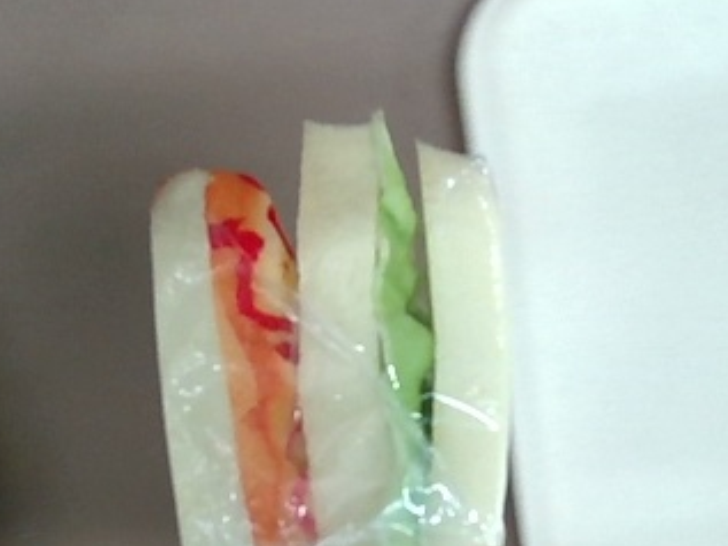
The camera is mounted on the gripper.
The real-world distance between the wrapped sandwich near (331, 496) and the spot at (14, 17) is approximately 24 centimeters.
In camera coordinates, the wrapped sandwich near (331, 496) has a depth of 11 centimeters.
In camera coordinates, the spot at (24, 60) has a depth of 30 centimeters.
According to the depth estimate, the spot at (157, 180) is 31 centimeters from the camera.
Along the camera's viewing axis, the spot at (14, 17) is 30 centimeters out.
